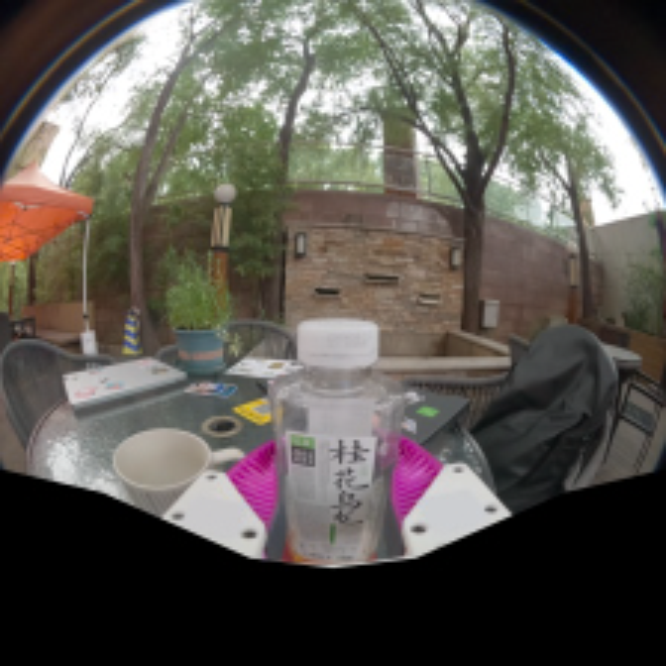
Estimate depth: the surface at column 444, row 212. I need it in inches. Seen from the camera, the surface at column 444, row 212 lies at a depth of 126.0 inches.
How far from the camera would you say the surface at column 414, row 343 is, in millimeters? The surface at column 414, row 343 sits 3467 millimeters from the camera.
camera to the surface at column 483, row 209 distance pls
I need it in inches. Looking through the camera, the surface at column 483, row 209 is about 118.3 inches away.
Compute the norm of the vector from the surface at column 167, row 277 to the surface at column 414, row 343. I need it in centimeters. distance from the surface at column 167, row 277 to the surface at column 414, row 343 is roughly 332.6 centimeters
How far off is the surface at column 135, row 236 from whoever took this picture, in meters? Measured from the camera, the surface at column 135, row 236 is 2.171 meters away.
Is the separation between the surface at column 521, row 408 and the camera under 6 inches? No
